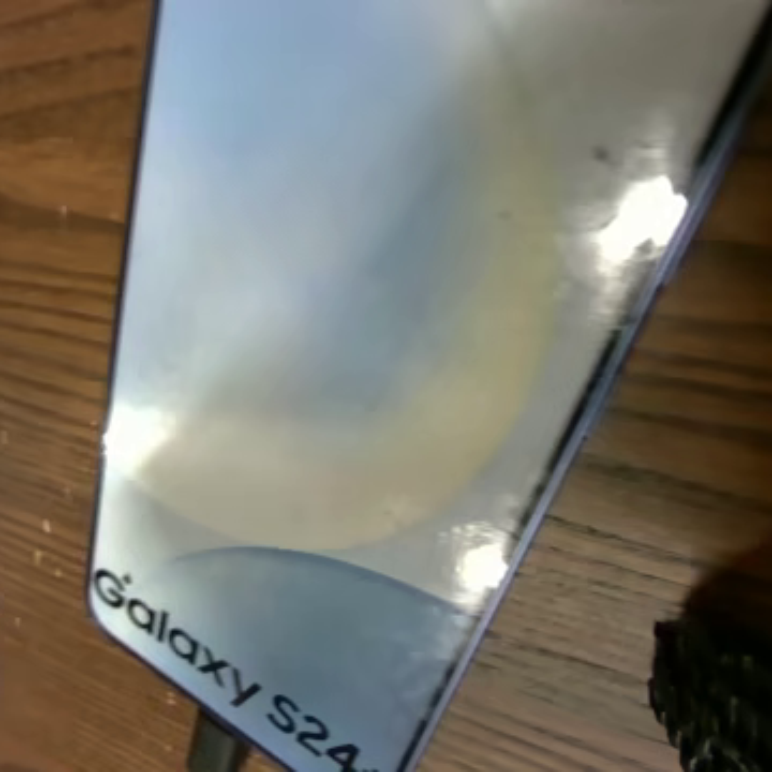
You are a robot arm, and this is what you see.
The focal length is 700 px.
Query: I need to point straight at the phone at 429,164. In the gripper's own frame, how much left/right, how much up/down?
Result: Move the gripper 0.011 metres to the right and 0.060 metres up.
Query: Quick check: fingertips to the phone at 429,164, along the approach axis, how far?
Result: The phone at 429,164: 0.016 metres.
